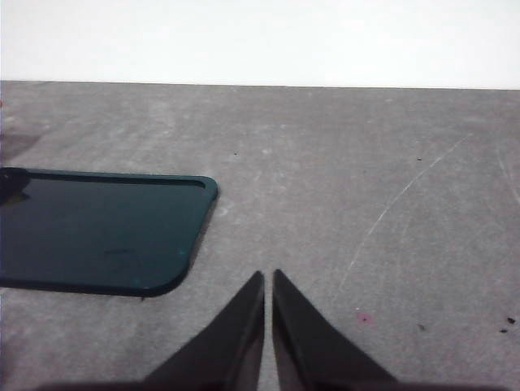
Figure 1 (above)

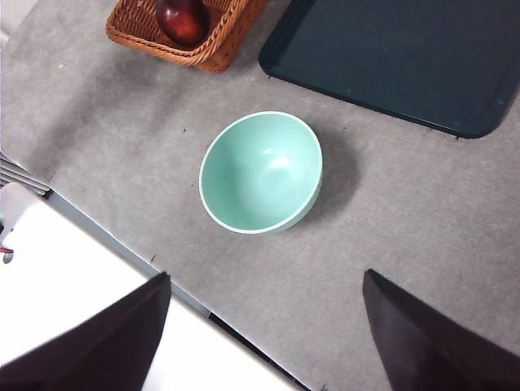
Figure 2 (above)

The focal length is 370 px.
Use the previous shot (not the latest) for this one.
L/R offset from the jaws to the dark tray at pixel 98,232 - left by 0.149 meters
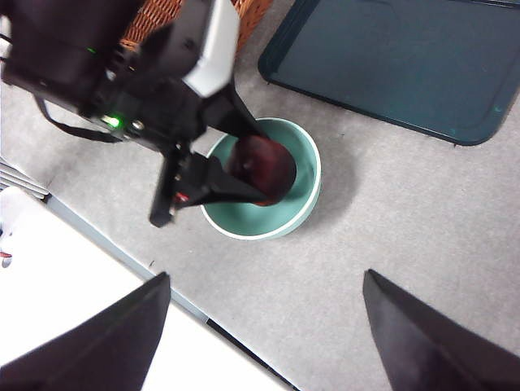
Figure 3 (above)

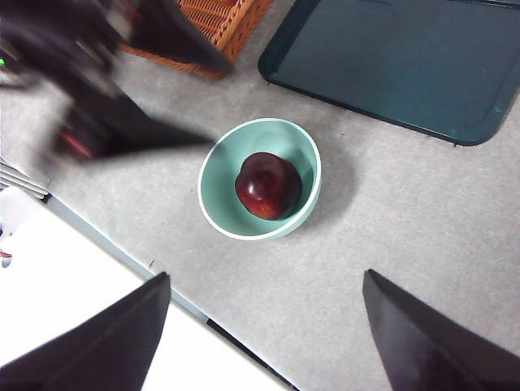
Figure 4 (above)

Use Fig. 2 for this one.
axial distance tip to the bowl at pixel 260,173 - 0.269 meters
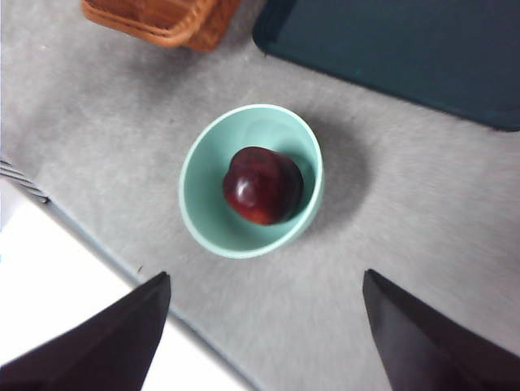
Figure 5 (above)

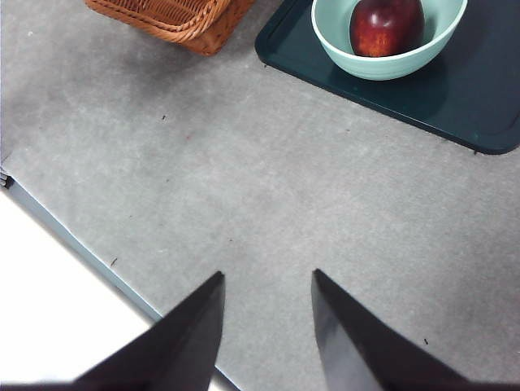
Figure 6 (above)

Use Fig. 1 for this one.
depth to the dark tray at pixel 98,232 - 0.326 meters
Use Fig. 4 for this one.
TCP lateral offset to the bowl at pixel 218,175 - left by 0.050 meters
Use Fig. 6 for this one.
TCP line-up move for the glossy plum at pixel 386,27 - right by 0.095 meters, up by 0.090 meters
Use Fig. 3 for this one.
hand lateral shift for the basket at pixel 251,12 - left by 0.018 meters
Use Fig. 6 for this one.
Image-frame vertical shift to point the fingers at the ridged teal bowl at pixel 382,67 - up
